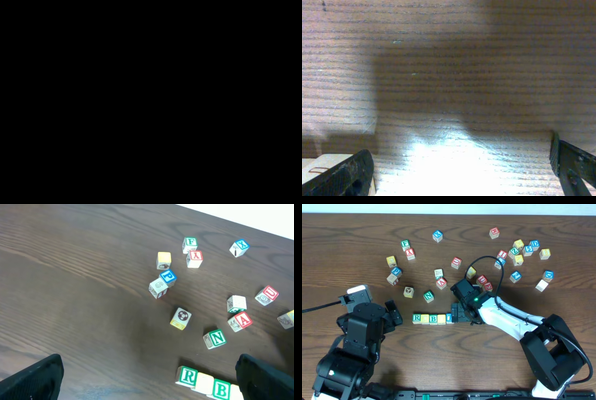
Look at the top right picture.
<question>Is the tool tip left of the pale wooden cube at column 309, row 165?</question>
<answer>No.</answer>
